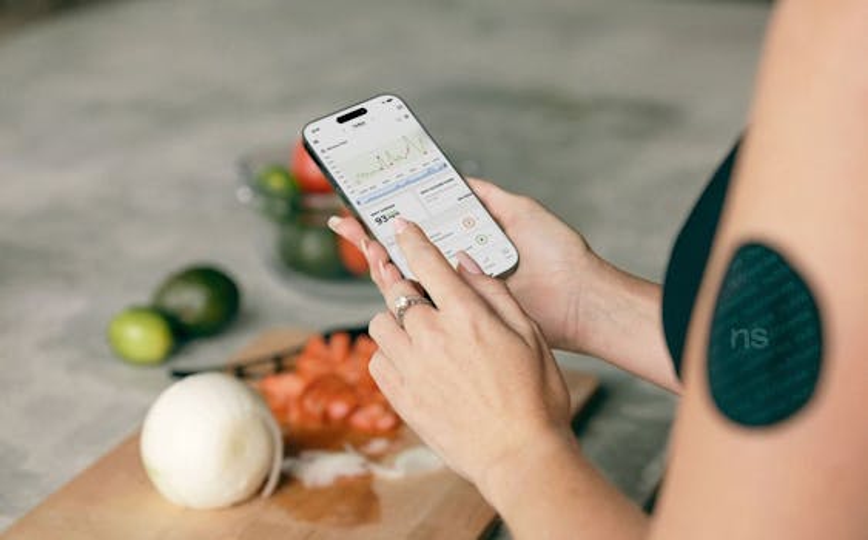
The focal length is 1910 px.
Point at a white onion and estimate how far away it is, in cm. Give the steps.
Location: (211, 443)
Edge pixels: (142, 428), (281, 459)
Span in the image = sqrt((281 - 142)**2 + (459 - 428)**2) = 142 px
Real span ~ 7.9 cm
Distance = focal length * real span / span in the image = 1910 * 7.9 / 142 = 106.3 cm
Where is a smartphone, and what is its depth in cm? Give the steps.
Location: (404, 182)
Edge pixels: (324, 116), (511, 270)
Span in the image = sqrt((511 - 324)**2 + (270 - 116)**2) = 242 px
Real span ~ 13.6 cm
Distance = focal length * real span / span in the image = 1910 * 13.6 / 242 = 107.3 cm
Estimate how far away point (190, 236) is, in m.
1.527
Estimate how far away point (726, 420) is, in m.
0.748
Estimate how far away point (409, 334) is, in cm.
91.2
